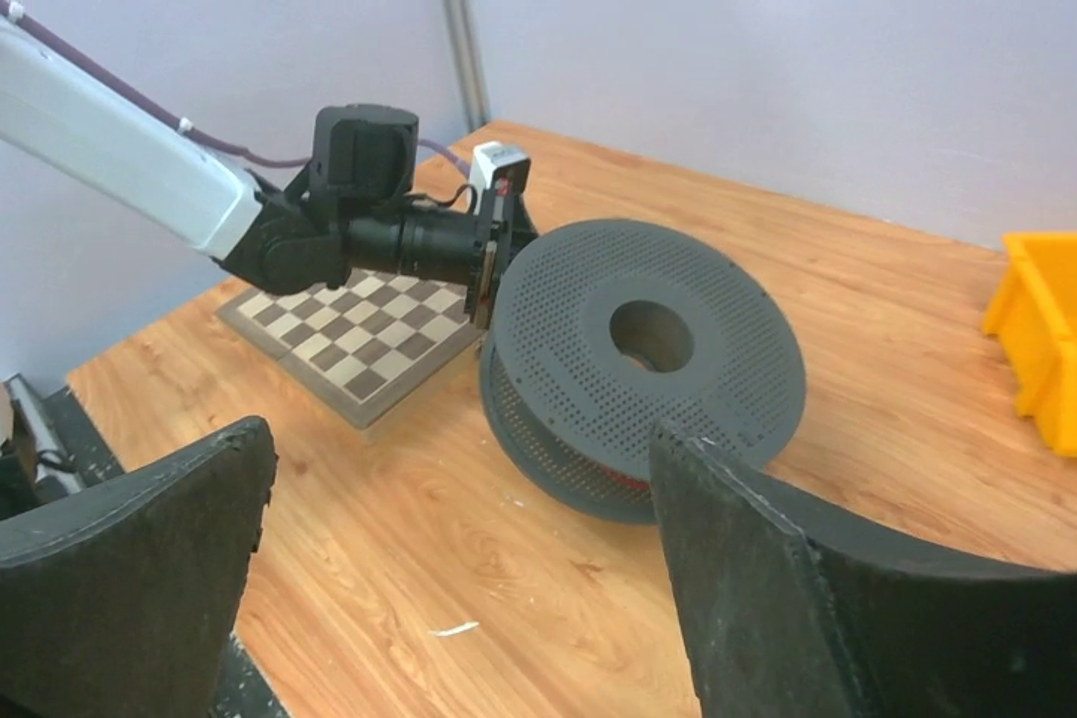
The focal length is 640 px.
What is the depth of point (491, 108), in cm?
101.4
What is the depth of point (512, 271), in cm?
40.6
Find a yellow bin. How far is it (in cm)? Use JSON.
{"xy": [1053, 314], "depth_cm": 43.3}
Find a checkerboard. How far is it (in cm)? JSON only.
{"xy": [362, 340], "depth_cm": 63.3}
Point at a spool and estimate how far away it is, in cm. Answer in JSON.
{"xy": [639, 337], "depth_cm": 43.2}
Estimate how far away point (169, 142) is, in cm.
37.6
